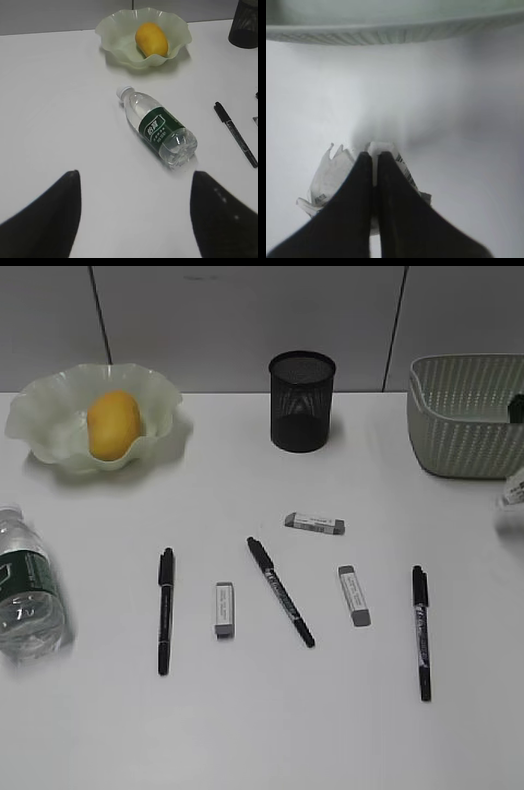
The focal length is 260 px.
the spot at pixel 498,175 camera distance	19.6 cm
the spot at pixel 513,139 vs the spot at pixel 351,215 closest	the spot at pixel 351,215
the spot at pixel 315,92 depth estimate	18.5 cm
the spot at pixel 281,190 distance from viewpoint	20.2 cm
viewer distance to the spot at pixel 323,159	19.6 cm
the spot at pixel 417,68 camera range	18.0 cm
